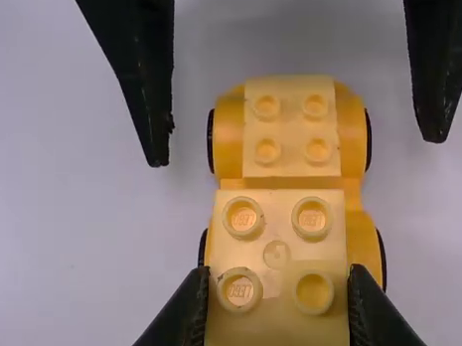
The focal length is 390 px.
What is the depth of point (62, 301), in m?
0.144
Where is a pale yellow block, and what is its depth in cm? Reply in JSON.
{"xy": [290, 131], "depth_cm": 12.9}
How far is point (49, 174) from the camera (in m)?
0.165
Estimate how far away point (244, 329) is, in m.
0.084
